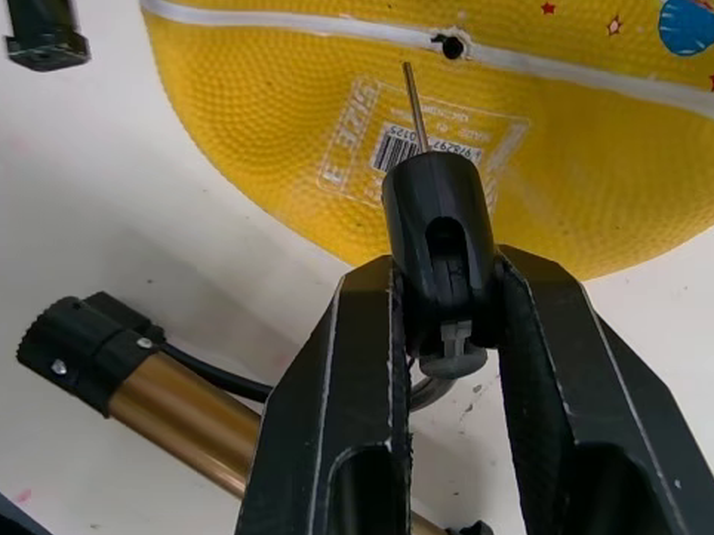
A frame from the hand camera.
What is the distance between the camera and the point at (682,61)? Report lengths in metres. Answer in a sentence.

The range from the camera to the point at (682,61) is 0.105 m.

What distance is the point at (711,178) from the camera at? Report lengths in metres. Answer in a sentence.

In camera coordinates, the point at (711,178) has a depth of 0.109 m.

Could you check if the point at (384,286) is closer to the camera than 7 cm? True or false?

false

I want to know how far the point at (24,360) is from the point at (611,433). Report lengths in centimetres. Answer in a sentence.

A string stretched from the point at (24,360) to the point at (611,433) would measure 22.1 cm.

